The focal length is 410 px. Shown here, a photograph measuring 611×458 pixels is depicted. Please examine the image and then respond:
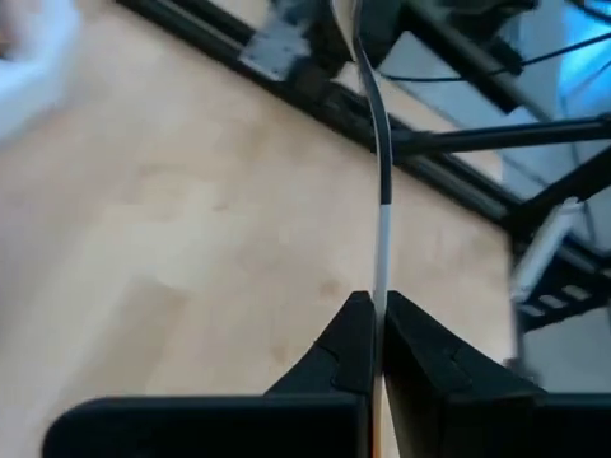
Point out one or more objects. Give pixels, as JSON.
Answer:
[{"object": "thin metal utensil", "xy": [382, 218]}]

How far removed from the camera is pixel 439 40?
71.9cm

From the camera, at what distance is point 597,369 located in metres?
1.920

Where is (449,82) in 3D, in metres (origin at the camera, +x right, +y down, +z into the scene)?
(0.266, -0.270, 0.742)

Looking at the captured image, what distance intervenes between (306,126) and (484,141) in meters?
0.222

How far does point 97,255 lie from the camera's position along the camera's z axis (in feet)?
1.094

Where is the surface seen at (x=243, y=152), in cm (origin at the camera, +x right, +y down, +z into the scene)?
(-6.6, -8.3, 45.2)

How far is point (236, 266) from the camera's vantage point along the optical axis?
0.380 meters

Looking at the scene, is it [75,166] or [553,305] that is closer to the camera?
[75,166]

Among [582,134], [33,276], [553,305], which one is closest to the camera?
[33,276]

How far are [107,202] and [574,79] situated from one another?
14.373 ft

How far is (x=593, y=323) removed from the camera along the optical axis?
209.8cm

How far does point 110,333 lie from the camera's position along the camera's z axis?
309 millimetres

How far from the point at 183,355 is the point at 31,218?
0.156 meters

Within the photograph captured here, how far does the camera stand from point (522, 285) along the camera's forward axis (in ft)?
1.754

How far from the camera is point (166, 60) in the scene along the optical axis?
469 mm

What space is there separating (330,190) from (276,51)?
0.194 meters

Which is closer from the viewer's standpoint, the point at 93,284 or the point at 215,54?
the point at 93,284
